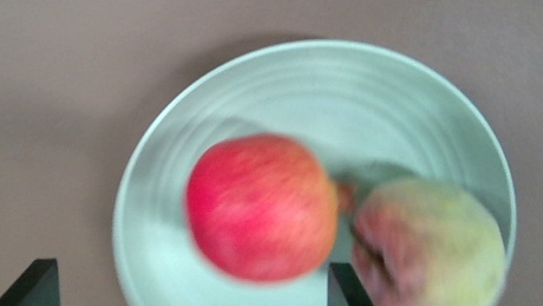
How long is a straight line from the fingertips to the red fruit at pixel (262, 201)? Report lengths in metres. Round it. Roughly 0.05 m.
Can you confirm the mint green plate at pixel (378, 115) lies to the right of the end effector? Yes
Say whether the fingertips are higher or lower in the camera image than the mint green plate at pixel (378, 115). The fingertips are lower in the camera image.
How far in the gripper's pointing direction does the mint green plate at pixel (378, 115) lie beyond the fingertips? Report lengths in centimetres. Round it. Looks like 10 cm.
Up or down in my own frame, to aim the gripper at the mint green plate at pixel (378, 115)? Shift up.
